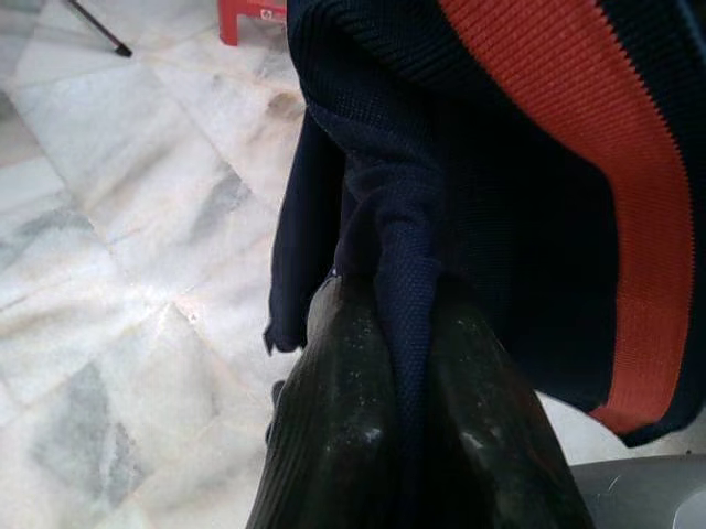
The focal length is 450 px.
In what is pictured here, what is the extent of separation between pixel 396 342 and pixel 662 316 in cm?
7.2

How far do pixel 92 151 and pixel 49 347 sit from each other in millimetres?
450

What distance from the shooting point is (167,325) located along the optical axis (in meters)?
0.860

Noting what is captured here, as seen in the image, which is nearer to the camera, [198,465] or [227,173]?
[198,465]

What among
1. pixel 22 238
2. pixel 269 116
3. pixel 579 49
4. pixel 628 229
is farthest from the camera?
pixel 269 116

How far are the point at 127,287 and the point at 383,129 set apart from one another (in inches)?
36.74

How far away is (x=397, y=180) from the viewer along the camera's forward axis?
0.077m

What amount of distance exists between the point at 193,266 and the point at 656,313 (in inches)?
35.85

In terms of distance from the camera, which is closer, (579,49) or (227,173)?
(579,49)

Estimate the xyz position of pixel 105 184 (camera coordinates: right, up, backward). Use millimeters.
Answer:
(-557, 176, -973)

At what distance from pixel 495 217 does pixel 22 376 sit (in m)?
0.973

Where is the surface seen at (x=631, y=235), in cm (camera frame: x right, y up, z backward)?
(5.6, 0.6, -9.1)

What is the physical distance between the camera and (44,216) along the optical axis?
93.3cm

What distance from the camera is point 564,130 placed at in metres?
0.075

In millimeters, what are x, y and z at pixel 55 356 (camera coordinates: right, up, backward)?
(-563, -172, -821)

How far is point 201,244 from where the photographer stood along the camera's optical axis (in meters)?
0.935

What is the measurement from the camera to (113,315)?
860 mm

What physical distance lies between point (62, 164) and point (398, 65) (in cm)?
114.6

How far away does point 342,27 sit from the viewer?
7.0 centimetres

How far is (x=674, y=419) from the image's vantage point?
0.369 ft

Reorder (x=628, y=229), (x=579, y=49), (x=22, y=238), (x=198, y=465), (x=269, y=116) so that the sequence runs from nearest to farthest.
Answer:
(x=579, y=49)
(x=628, y=229)
(x=198, y=465)
(x=22, y=238)
(x=269, y=116)

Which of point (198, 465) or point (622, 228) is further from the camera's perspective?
point (198, 465)

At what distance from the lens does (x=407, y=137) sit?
0.259 ft
